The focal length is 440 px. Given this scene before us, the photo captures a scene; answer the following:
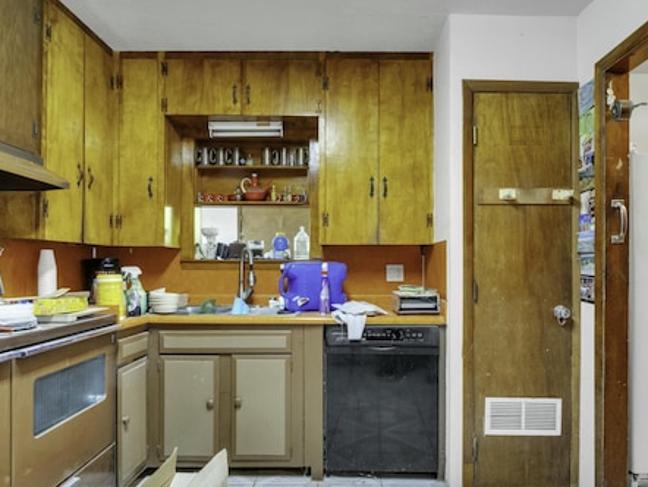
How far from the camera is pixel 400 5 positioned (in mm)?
2350

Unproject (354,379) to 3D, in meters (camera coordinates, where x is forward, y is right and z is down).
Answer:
(2.37, 0.17, 0.75)

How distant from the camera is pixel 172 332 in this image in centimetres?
245

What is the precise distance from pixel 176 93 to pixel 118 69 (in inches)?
15.5

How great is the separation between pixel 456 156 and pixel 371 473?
1.82 m

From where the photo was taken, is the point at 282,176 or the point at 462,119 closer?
the point at 462,119

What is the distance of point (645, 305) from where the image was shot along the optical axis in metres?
2.08

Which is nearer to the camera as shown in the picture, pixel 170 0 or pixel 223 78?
pixel 170 0

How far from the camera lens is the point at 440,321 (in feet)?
7.72

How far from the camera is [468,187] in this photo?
2.36m

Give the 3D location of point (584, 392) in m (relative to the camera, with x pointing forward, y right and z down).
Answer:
(2.16, 1.35, 0.77)

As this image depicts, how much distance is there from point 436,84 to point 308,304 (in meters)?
1.59

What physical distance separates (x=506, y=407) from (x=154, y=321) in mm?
1978

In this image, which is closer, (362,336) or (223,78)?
(362,336)

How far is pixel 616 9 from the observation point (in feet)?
6.81

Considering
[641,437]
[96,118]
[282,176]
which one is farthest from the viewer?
[282,176]

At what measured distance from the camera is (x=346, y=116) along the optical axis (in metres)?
2.84

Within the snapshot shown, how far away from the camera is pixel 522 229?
2.33 m

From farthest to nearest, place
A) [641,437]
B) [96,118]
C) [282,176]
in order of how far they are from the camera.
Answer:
1. [282,176]
2. [96,118]
3. [641,437]

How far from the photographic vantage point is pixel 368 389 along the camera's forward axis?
7.73 feet

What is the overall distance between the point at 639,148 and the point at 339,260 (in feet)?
7.14

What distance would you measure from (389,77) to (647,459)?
8.42 feet

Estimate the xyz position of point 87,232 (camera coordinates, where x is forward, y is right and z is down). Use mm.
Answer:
(2601, -1357, -54)
